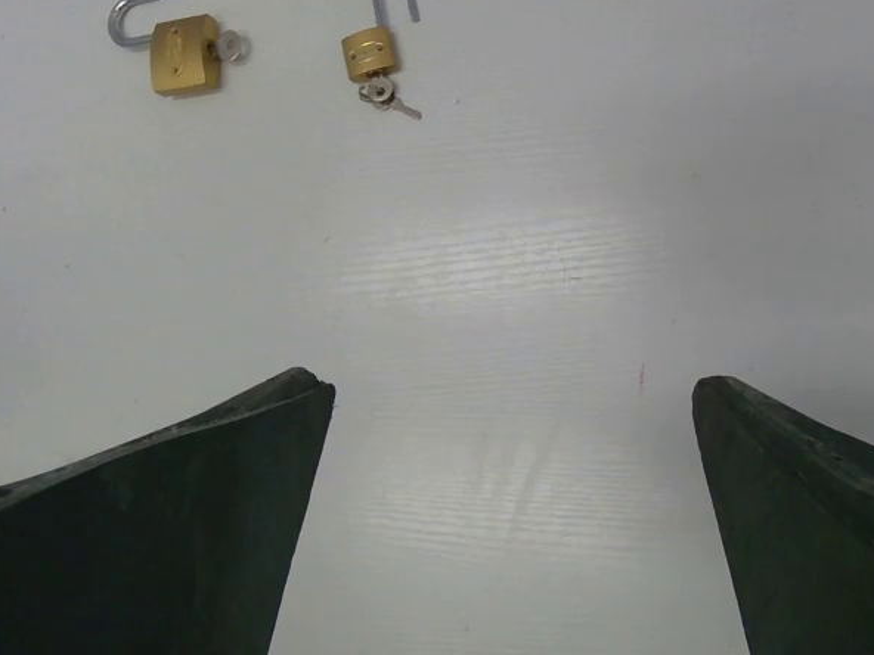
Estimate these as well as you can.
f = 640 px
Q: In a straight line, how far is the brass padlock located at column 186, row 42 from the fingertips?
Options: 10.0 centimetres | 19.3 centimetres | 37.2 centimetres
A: 37.2 centimetres
